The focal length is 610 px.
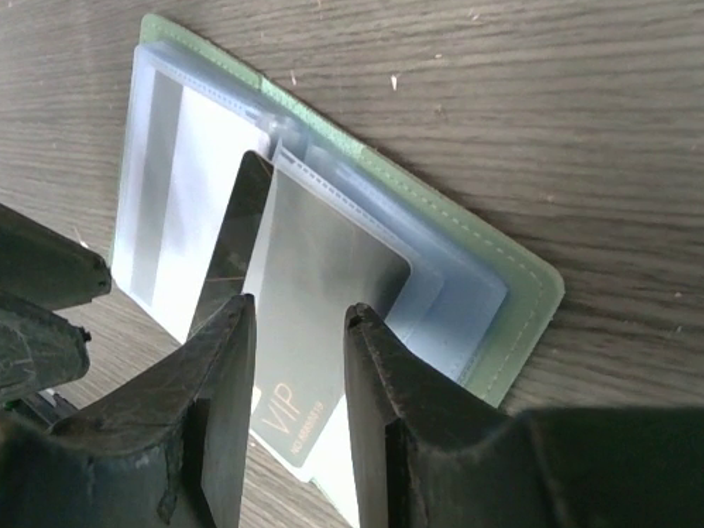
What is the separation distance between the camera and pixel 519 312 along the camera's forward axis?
0.432 feet

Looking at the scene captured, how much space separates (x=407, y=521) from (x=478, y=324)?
0.263ft

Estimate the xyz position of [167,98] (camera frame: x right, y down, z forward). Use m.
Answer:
(-0.056, -0.051, 0.181)

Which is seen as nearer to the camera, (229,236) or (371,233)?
(371,233)

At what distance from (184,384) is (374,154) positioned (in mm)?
80

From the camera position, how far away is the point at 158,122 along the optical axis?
0.187m

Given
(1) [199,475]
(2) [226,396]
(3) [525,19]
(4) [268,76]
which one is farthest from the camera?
(4) [268,76]

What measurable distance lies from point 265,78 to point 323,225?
1.96 inches

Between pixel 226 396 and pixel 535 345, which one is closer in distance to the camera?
pixel 226 396

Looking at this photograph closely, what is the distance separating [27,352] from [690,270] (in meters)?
0.141

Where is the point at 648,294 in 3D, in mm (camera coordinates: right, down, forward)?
(55, 6, 118)

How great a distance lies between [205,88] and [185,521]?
0.133 metres

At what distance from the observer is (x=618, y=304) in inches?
4.81

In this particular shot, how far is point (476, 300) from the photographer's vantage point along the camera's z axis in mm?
136

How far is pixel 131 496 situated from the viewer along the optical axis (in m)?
0.048

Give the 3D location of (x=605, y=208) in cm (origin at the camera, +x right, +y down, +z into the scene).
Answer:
(4.8, -1.1, 11.9)

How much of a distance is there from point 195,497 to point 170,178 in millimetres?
138

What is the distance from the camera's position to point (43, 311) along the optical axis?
0.145 meters

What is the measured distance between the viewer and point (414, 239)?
0.465 ft

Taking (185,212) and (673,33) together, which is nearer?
(673,33)

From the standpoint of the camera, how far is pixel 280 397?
0.600 ft

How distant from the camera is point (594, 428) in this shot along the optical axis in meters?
0.035

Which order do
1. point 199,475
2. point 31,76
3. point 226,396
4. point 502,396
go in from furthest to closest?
point 31,76 → point 502,396 → point 226,396 → point 199,475
